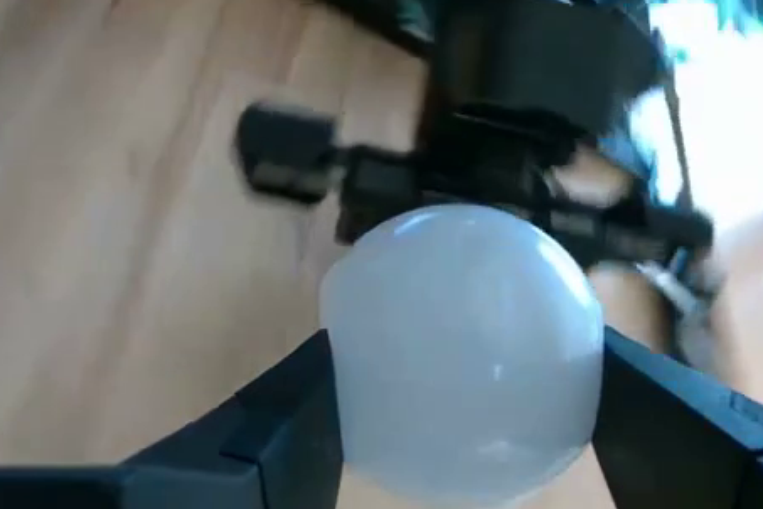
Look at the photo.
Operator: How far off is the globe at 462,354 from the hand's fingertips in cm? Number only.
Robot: 2.2
